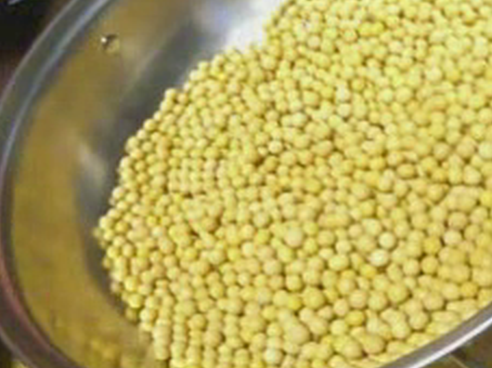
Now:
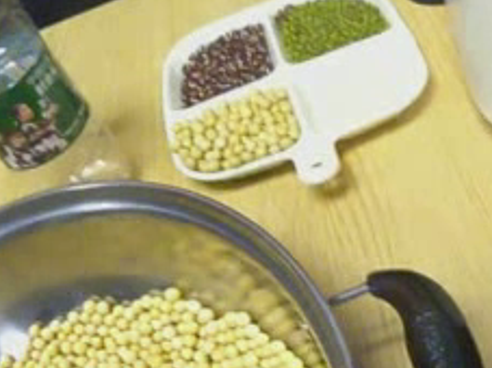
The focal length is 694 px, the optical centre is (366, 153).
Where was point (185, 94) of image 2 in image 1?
out of view
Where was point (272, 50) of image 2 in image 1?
out of view
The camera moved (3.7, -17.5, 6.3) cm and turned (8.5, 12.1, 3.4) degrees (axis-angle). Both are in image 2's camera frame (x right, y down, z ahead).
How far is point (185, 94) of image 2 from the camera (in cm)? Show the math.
Match in image 1: out of view, so can't triangulate
Depth ≈ 43.0 cm
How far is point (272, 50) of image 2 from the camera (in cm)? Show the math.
Match in image 1: out of view, so can't triangulate
Depth ≈ 43.3 cm
